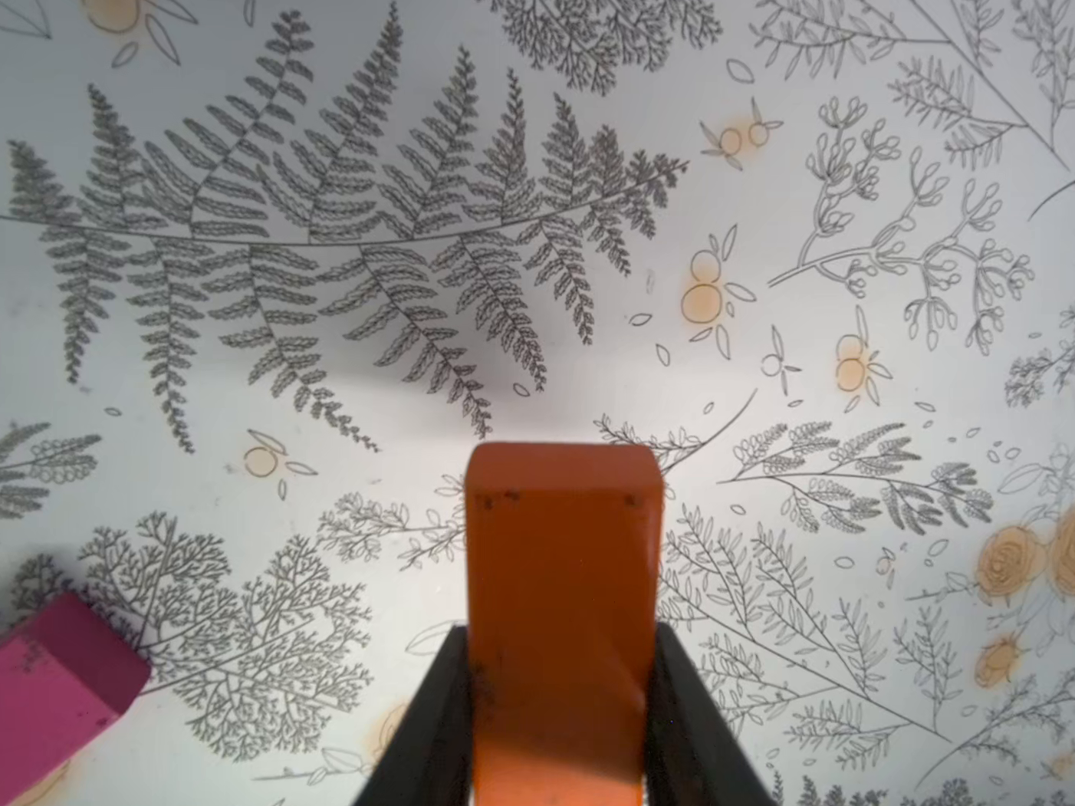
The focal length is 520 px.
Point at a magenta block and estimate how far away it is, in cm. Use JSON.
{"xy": [50, 688], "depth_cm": 11.3}
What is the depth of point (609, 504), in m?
0.07
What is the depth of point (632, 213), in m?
0.14
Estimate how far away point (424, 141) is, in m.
0.13
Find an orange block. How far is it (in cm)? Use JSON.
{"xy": [562, 502], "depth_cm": 7.5}
